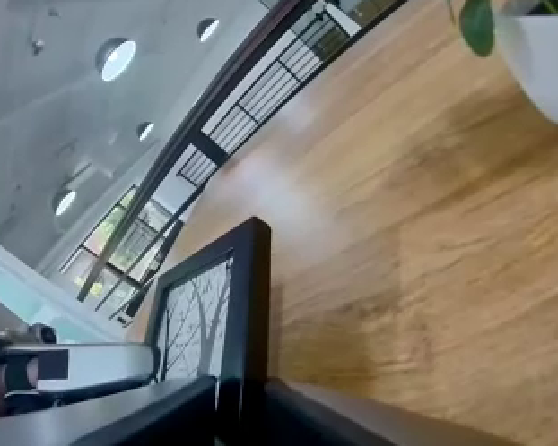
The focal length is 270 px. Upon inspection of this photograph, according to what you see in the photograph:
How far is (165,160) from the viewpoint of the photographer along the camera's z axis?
1.07m

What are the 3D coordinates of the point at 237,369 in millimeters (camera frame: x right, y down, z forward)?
(-16, 62, 104)

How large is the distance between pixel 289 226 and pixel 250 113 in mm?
5928

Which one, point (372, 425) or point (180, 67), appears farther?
point (180, 67)

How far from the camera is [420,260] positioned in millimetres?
140

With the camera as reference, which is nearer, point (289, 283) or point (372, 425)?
point (372, 425)

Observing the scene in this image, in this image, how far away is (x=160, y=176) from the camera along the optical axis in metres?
1.15

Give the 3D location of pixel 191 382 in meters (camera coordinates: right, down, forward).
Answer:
(-0.033, 0.062, 0.090)

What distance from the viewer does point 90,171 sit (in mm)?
4260

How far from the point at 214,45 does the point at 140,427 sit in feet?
20.89

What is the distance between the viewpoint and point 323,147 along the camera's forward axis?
13.58 inches

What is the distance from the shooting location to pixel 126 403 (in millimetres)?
67

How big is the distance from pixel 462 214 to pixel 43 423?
0.20 meters

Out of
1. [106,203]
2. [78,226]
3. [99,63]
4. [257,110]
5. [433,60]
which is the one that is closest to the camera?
[433,60]

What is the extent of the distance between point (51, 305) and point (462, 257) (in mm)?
2752

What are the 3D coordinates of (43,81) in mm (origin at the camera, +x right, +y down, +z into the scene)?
(-2794, -1846, 2414)

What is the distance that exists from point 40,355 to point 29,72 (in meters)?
3.75

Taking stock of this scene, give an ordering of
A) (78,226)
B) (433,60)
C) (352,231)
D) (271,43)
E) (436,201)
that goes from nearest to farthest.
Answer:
(436,201) < (352,231) < (433,60) < (271,43) < (78,226)

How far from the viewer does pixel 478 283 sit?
10.8 centimetres

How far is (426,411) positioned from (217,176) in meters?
0.85

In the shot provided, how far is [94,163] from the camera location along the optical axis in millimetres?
4340

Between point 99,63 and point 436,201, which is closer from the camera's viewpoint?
point 436,201

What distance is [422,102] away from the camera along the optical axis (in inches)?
9.34
